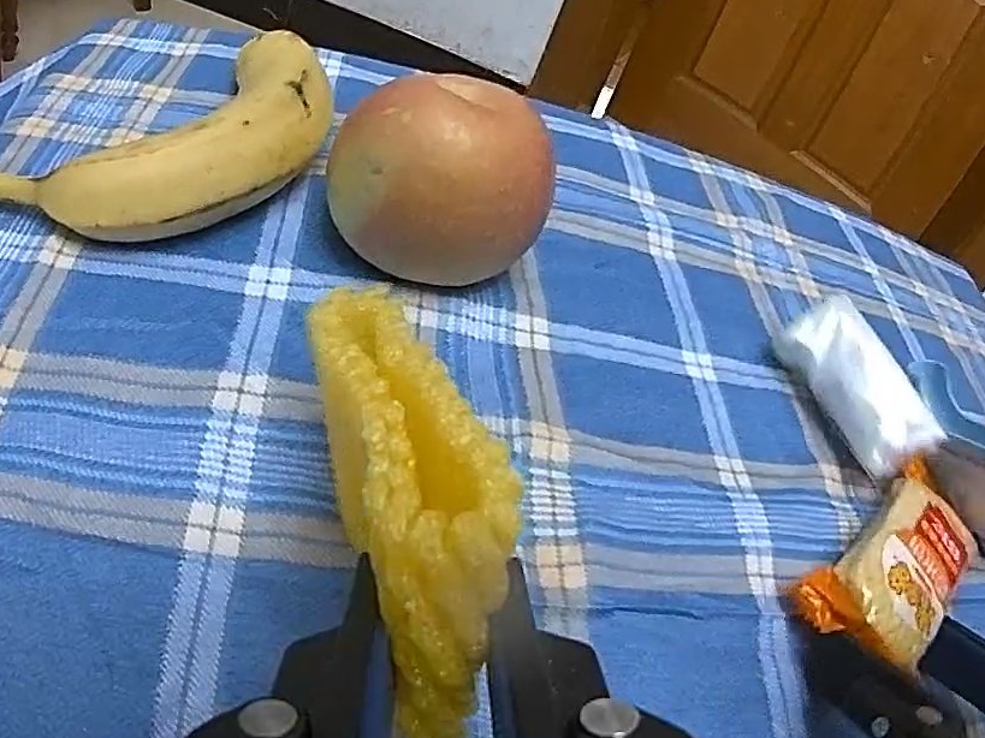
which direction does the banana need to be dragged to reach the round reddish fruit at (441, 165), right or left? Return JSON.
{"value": "right"}
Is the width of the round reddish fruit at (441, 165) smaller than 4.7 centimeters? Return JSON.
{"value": false}
